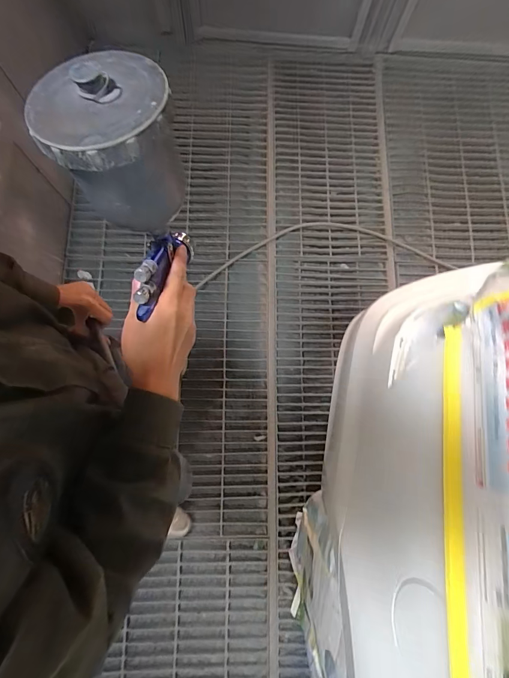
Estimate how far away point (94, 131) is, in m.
0.231
